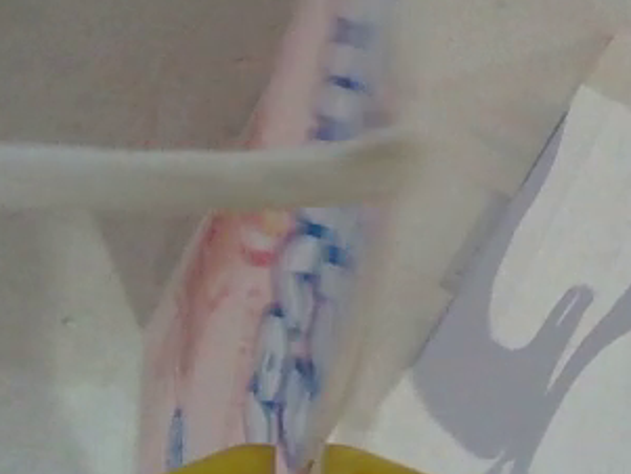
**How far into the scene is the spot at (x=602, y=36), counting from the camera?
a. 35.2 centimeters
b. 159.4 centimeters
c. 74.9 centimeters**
a

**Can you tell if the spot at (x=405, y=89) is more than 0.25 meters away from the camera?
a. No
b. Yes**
b

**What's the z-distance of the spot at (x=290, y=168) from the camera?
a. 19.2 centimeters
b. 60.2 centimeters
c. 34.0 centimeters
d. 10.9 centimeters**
c

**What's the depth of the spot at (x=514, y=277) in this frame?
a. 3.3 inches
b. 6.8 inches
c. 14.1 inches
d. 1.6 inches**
c

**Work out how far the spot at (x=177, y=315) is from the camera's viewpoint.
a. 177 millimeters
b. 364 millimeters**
b

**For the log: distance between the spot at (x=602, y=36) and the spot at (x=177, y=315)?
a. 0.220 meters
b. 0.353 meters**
a

